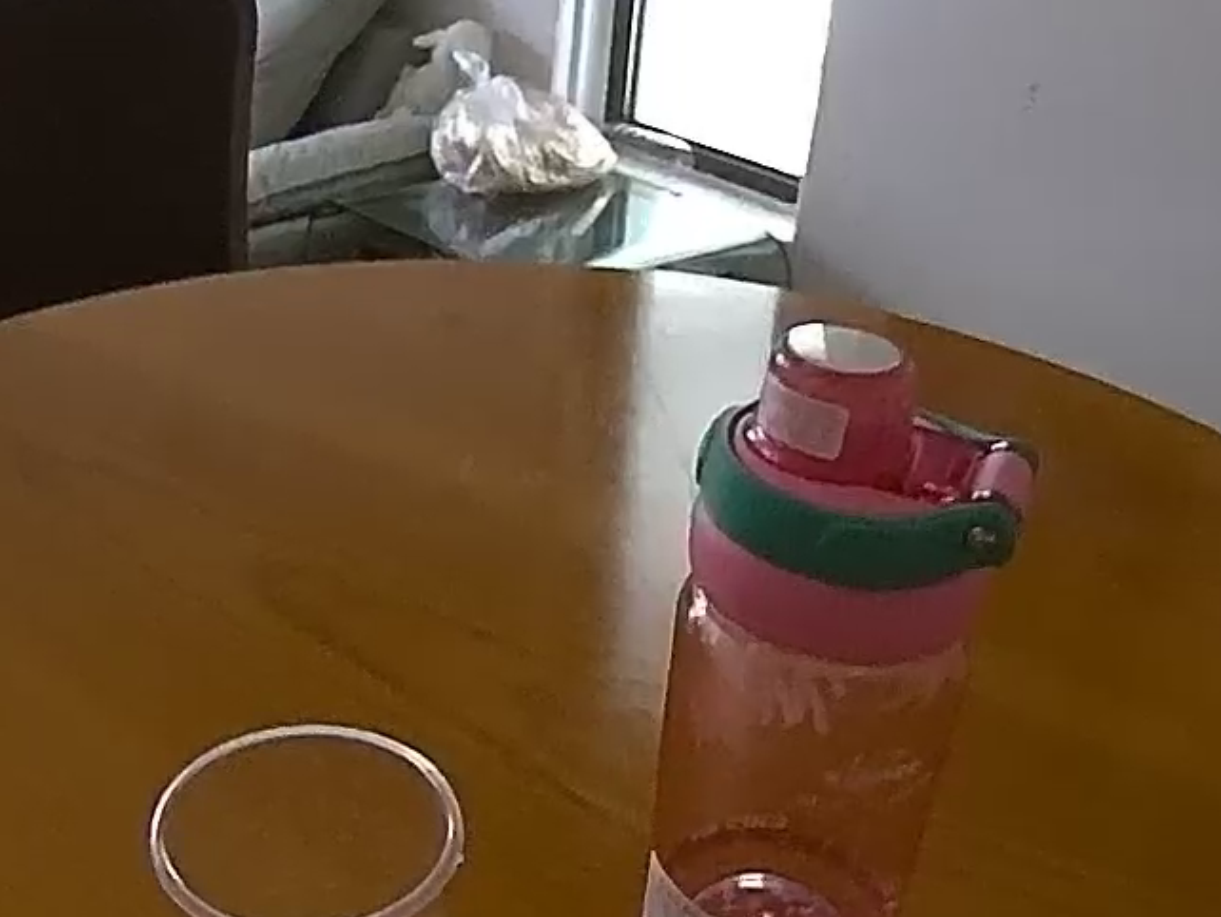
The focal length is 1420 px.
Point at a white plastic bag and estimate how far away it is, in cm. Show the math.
Position in the image: (510, 137)
Edge pixels: (432, 134), (603, 134)
Size in the image = 603 - 432 = 171 px
Actual size: about 24.8 cm
Depth = focal length * actual size / size in the image = 1420 * 24.8 / 171 = 205.9 cm
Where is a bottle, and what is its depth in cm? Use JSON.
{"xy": [858, 524], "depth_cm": 29.9}
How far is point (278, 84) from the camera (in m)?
2.208
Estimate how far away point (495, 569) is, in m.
0.595
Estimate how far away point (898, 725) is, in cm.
33.0
